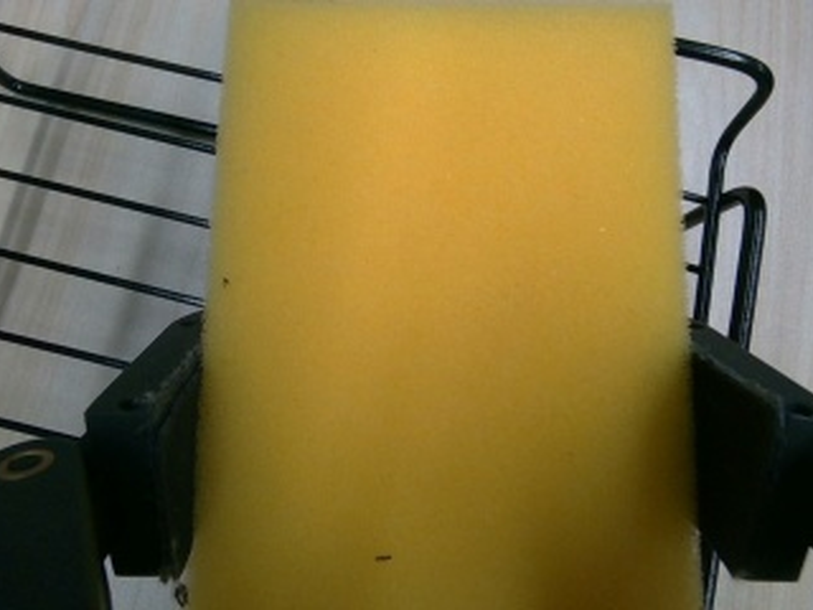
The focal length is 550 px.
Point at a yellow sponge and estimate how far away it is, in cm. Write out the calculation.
Location: (445, 433)
Endpoints: (209, 305), (682, 305)
Size in the image = 682 − 209 = 473 px
Real size ≈ 6.8 cm
Depth = focal length × real size ÷ size in the image = 550 × 6.8 ÷ 473 = 7.9 cm
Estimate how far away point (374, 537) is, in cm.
7.2
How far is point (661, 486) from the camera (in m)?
0.076
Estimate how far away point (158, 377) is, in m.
0.073
